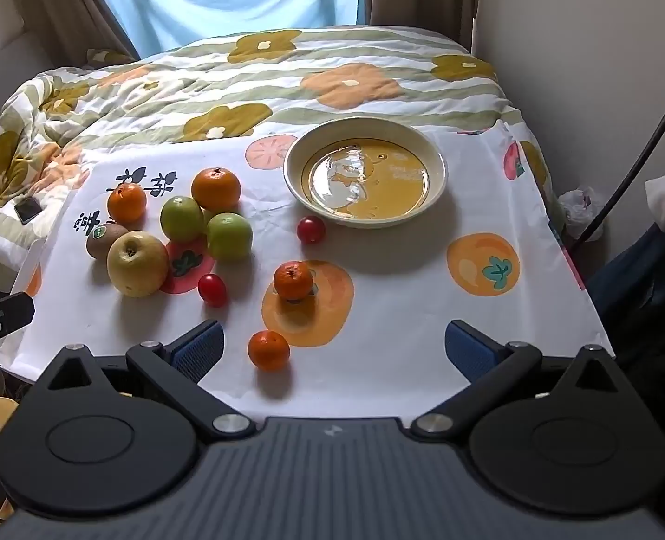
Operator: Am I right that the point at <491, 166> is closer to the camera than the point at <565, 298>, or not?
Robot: no
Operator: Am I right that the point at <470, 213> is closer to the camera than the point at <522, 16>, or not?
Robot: yes
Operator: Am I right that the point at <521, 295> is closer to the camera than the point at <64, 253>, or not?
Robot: yes
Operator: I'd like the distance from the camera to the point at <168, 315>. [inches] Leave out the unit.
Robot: 13.4
